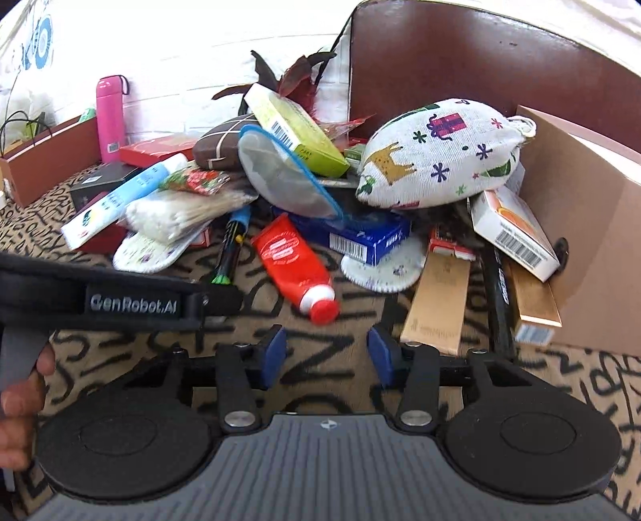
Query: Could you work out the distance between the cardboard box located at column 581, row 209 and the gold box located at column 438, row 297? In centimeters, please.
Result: 11.0 cm
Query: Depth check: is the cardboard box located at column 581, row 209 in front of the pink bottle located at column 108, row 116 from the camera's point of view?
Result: yes
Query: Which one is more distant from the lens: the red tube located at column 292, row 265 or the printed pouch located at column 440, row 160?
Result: the red tube
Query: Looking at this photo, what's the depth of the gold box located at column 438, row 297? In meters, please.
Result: 0.161 m
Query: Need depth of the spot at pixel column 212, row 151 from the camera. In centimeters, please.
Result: 21.7 cm
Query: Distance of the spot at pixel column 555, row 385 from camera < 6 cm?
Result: no
